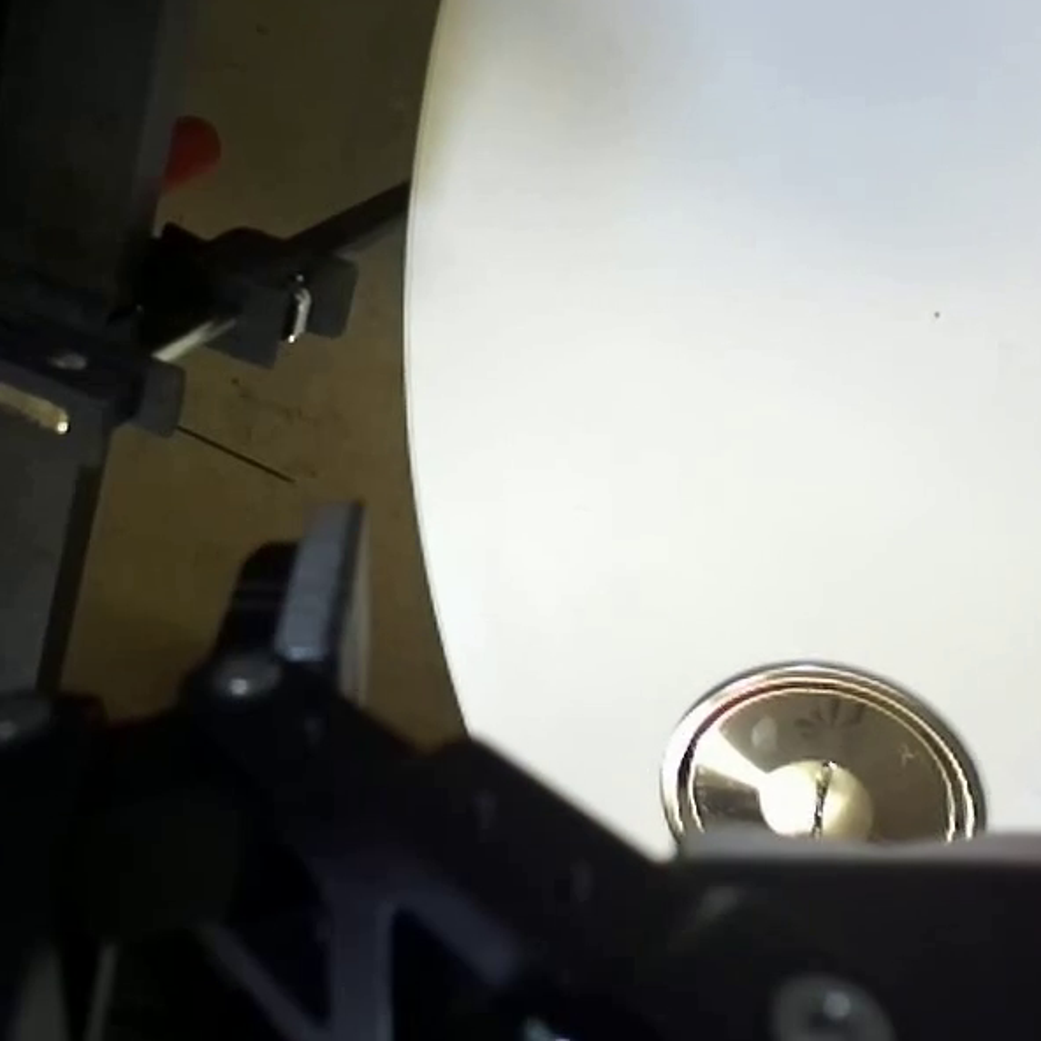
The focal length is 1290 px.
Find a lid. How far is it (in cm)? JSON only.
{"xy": [876, 732], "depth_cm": 41.2}
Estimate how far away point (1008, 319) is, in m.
0.356
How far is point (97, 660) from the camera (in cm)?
151.1
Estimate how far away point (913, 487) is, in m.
0.381
